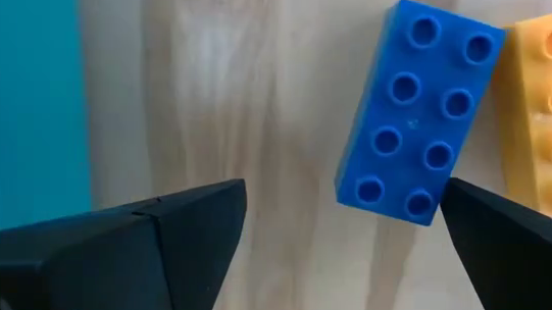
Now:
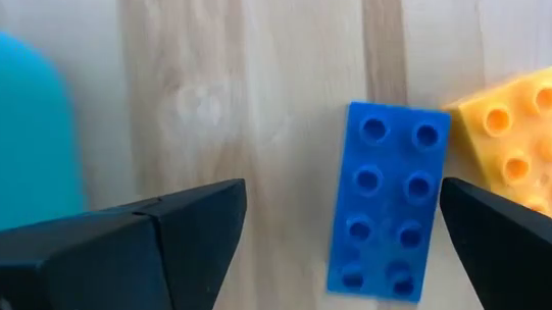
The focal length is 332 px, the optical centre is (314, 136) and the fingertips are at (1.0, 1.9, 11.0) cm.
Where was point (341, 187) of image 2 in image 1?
[372, 93]
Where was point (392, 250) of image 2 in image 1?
[415, 167]
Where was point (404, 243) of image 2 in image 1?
[430, 161]
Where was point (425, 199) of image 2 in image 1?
[462, 118]
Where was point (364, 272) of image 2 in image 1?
[384, 185]
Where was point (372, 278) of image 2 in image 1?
[389, 195]
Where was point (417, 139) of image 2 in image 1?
[467, 51]
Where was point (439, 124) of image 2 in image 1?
[494, 38]
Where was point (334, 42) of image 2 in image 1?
out of view
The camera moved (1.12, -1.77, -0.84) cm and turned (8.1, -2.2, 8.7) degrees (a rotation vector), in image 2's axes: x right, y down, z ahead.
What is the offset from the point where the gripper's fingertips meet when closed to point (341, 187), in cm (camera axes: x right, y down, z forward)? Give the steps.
Match in image 1: (372, 93)
Lens distortion: small
Corrected for the turn = (372, 93) rotated by (-8.1, 2.2, -8.7) degrees = (381, 131)
Parallax in y = 131 - 187 = -56 px
Pixels from centre = 131 - 136 = -5 px
Depth = (focal length * move down - pixels from centre * move ahead) / parallax = (332 * (-1.77) - (-5) * (-0.84)) / (-56) = (-587.64 - 4.2) / (-56) = -591.84 / (-56) = 10.6 cm
Right of the camera = (x - centre x) * depth / focal length = (341 - 314) * 10.6 / 332 = 0.9 cm
Down from the camera = (y - centre y) * depth / focal length = (187 - 136) * 10.6 / 332 = 1.6 cm
Offset = (right, down, depth) - fingertips = (0.9, 1.6, 10.6) - (1.0, 1.9, 11.0) = (-0.1, -0.3, -0.4) cm
Between the fingers? yes
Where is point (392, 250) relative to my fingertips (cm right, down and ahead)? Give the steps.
Match in image 1: (415, 167)
Lens distortion: small
Corrected for the turn = (415, 167) rotated by (-8.1, 2.2, -8.7) degrees = (439, 198)
Parallax in y = 198 - 250 = -52 px
Pixels from centre = 198 - 136 = 62 px
Depth = (focal length * move down - pixels from centre * move ahead) / parallax = (332 * (-1.77) - 62 * (-0.84)) / (-52) = (-587.64 - (-52.08)) / (-52) = -535.56 / (-52) = 10.3 cm
Right of the camera = (x - centre x) * depth / focal length = (392 - 314) * 10.3 / 332 = 2.4 cm
Down from the camera = (y - centre y) * depth / focal length = (250 - 136) * 10.3 / 332 = 3.5 cm
Offset = (right, down, depth) - fingertips = (2.4, 3.5, 10.3) - (1.0, 1.9, 11.0) = (1.4, 1.6, -0.7) cm
Between the fingers? maybe
